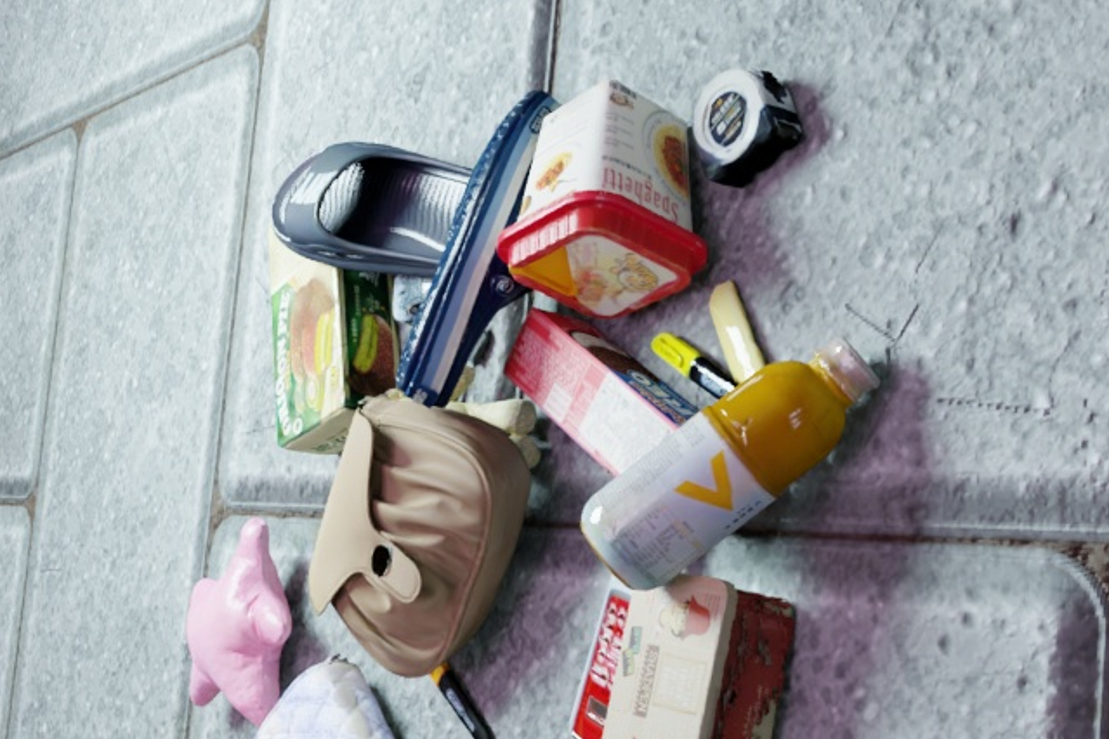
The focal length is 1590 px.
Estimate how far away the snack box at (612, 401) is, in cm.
106.8
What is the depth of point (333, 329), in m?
1.366
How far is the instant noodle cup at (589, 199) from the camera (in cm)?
107.5
